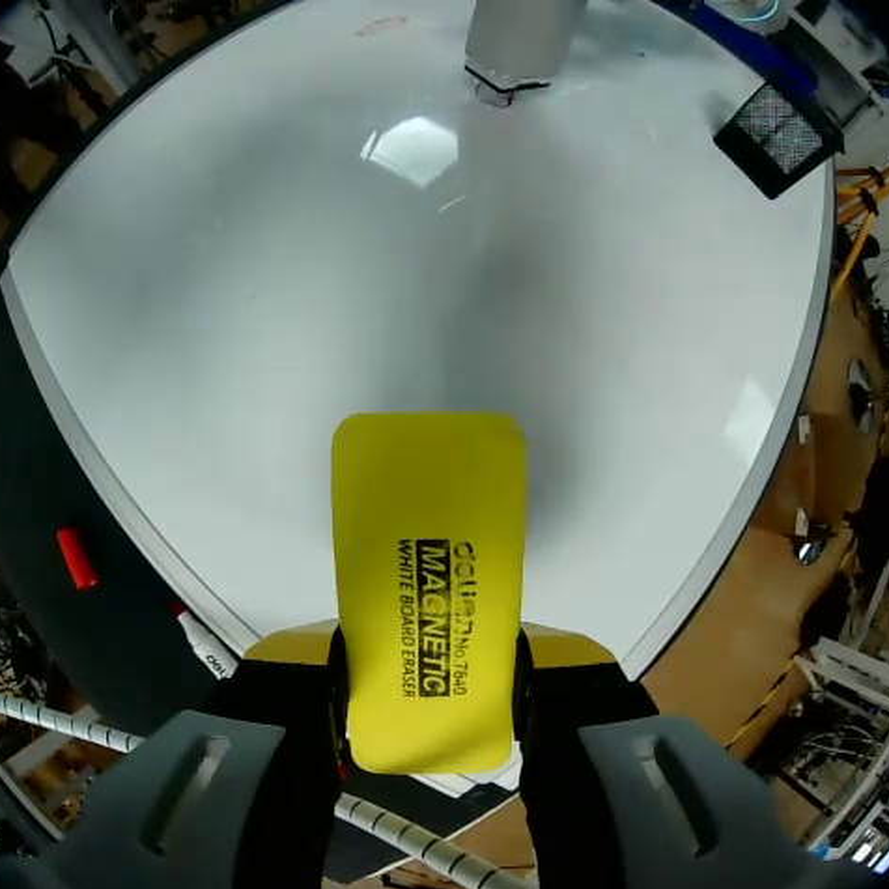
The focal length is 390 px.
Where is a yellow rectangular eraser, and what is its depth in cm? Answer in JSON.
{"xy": [426, 484], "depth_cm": 9.2}
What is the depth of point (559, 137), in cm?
17.3
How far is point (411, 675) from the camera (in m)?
0.09
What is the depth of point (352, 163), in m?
0.17
